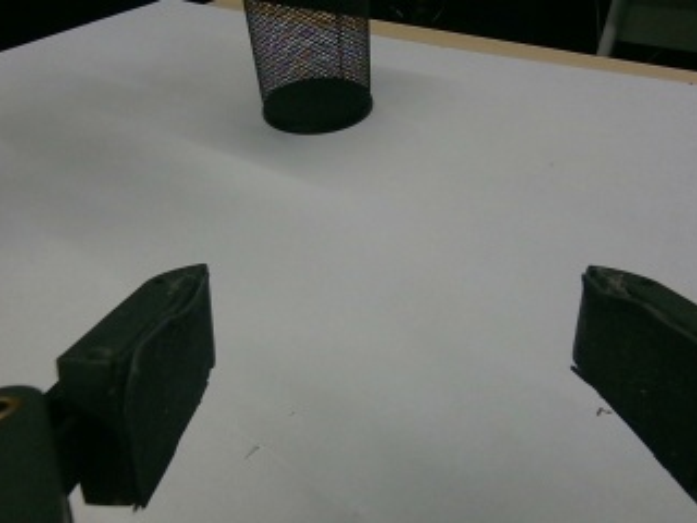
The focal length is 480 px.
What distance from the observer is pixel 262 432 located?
174mm

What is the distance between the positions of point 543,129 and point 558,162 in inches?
1.59

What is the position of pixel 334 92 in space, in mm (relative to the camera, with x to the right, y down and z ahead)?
(-9, -112, 314)

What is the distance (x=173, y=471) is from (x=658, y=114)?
35.7 centimetres

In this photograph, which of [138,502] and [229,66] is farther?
[229,66]

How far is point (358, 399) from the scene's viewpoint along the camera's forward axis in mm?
180

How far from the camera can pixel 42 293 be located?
0.233 metres

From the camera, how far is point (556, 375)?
0.182 m

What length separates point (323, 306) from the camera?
8.49 inches

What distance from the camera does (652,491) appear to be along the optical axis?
0.150 meters

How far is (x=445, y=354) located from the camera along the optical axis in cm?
19.3

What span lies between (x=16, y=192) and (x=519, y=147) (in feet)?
1.056

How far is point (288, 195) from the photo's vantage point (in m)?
0.280

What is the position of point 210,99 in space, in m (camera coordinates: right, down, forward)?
(-0.112, -0.131, 0.383)

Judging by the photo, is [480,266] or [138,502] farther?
[480,266]

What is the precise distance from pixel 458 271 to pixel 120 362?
0.184 m

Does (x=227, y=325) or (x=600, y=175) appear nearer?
(x=227, y=325)
